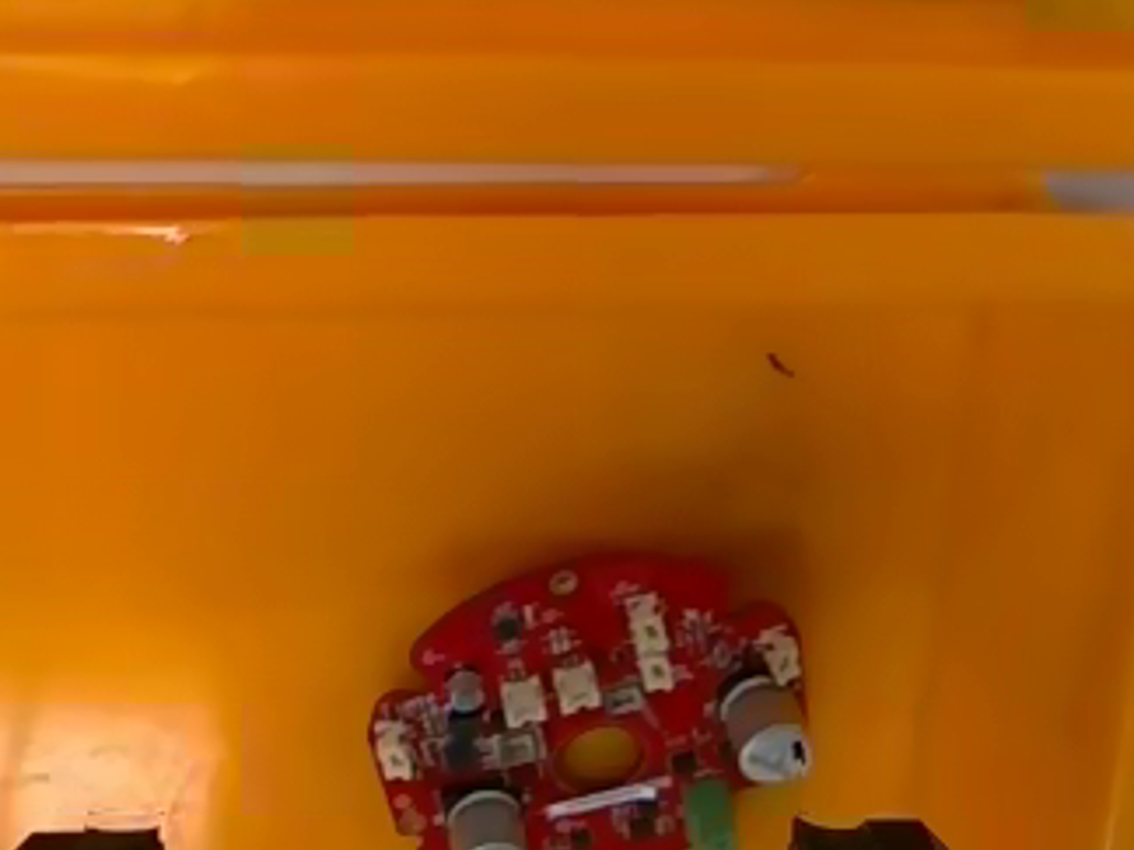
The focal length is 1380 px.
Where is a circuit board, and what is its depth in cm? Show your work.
Pixel: (582, 718)
Edge pixels: (371, 735), (801, 707)
Span in pixels = √((801 - 371)² + (735 - 707)²) = 431 px
True span ≈ 8.7 cm
Distance = focal length · true span / span in pixels = 1380 · 8.7 / 431 = 27.9 cm
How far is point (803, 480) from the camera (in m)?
0.287
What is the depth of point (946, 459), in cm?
28.9
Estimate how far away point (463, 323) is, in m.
0.267
